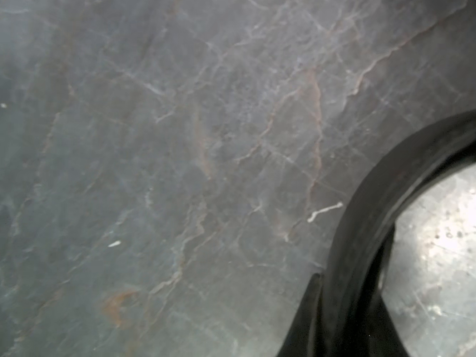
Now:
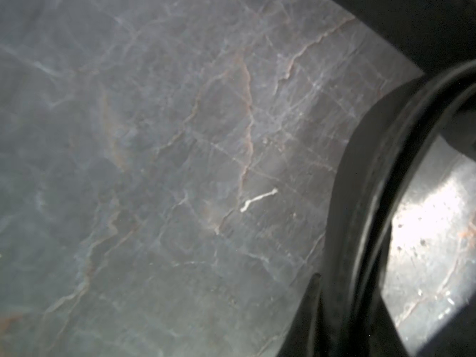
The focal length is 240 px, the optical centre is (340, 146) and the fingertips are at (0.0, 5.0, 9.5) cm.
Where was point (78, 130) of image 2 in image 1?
[176, 141]
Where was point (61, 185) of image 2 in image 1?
[163, 188]
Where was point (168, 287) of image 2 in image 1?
[243, 284]
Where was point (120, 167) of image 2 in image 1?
[207, 175]
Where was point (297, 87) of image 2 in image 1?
[365, 103]
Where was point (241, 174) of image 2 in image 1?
[309, 187]
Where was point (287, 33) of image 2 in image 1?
[356, 49]
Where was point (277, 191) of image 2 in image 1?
[342, 204]
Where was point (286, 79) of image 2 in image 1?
[354, 95]
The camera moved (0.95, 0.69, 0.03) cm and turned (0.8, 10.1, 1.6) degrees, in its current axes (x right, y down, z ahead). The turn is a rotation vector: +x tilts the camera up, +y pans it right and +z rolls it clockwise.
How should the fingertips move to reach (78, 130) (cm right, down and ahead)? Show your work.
Match in image 1: (176, 141)
Lens distortion: small
Without the rotation = (176, 141) rotated by (-0.8, -10.1, -1.6) degrees = (105, 150)
Parallax in x = 105 - 78 = 27 px
Pixels from centre = 105 - 340 = -235 px
Depth = (focal length · move right - pixels from centre · move ahead) / parallax = (240 · 0.95 - (-235) · 0.03) / 27 = (228 - (-7.05)) / 27 = 235.05 / 27 = 8.7 cm
Right of the camera = (x - centre x) · depth / focal length = (78 - 340) · 8.7 / 240 = -9.5 cm
Down from the camera = (y - centre y) · depth / focal length = (130 - 146) · 8.7 / 240 = -0.6 cm
From the fingertips = (right, down, depth) - fingertips = (-9.5, -0.6, 8.7) - (0.0, 5.0, 9.5) = (-9.5, -5.6, -0.8) cm
Between the fingers? no
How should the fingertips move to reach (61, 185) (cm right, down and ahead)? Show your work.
Match in image 1: (163, 188)
Lens distortion: small
Without the rotation = (163, 188) rotated by (-0.8, -10.1, -1.6) degrees = (88, 205)
Parallax in x = 88 - 61 = 27 px
Pixels from centre = 88 - 340 = -252 px
Depth = (focal length · move right - pixels from centre · move ahead) / parallax = (240 · 0.95 - (-252) · 0.03) / 27 = (228 - (-7.56)) / 27 = 235.56 / 27 = 8.7 cm
Right of the camera = (x - centre x) · depth / focal length = (61 - 340) · 8.7 / 240 = -10.1 cm
Down from the camera = (y - centre y) · depth / focal length = (185 - 146) · 8.7 / 240 = 1.4 cm
From the fingertips = (right, down, depth) - fingertips = (-10.1, 1.4, 8.7) - (0.0, 5.0, 9.5) = (-10.1, -3.6, -0.8) cm
Between the fingers? no
